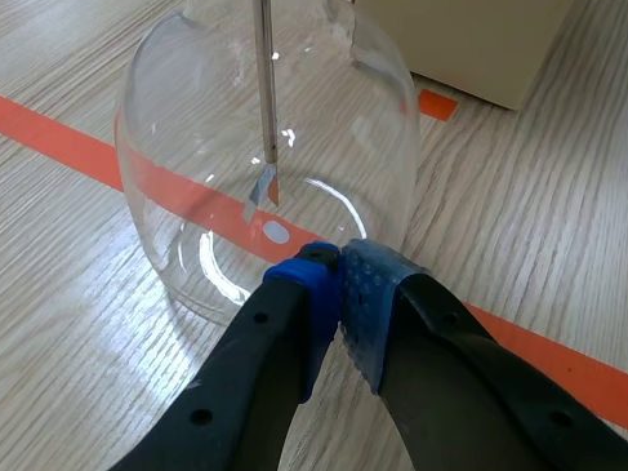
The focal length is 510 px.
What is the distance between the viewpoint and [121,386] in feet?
0.54

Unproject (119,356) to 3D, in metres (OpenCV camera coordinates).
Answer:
(-0.067, 0.042, 0.172)

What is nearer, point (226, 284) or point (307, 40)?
point (307, 40)

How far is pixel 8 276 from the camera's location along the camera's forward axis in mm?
190

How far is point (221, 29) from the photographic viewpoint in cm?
11.2

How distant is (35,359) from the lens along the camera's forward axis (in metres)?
0.17

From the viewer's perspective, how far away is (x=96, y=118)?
0.812 feet

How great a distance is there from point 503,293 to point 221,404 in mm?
150

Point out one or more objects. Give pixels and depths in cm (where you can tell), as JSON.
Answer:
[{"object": "rod", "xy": [266, 67], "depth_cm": 11.6}, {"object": "foil leaf", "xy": [262, 187]}, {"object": "glass flask", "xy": [271, 143]}]

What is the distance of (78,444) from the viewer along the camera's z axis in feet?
0.50

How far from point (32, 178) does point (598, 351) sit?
239 mm

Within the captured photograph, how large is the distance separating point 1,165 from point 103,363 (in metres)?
0.12

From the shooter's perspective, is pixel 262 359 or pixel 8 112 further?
pixel 8 112

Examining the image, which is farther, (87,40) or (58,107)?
(87,40)

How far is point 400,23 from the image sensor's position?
258 millimetres

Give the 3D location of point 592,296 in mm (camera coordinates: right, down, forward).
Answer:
(106, 23, 194)

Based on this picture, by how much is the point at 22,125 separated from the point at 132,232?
3.71 inches

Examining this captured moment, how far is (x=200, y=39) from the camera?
0.378 ft
